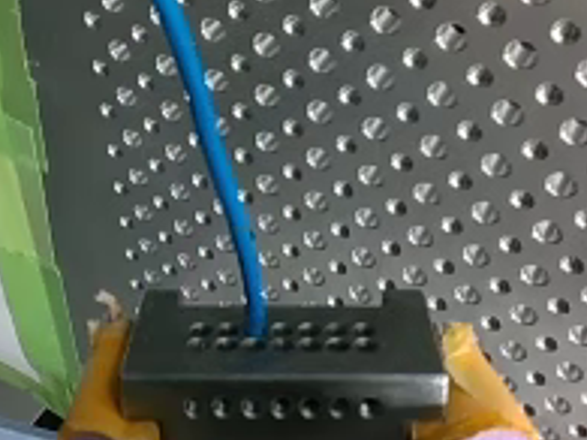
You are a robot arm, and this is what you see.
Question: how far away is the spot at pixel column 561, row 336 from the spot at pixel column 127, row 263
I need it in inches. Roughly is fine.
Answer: They're about 8 in apart.

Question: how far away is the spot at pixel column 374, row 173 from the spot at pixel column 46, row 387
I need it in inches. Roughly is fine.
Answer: They're about 12 in apart.

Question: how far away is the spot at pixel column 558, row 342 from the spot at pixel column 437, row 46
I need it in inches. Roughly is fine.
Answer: They're about 5 in apart.

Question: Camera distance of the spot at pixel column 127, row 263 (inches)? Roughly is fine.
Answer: Maybe 16 in.

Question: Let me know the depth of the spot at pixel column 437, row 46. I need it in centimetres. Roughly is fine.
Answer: Estimated at 27 cm.

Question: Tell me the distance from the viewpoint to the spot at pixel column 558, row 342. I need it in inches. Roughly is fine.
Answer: 13 in or so.

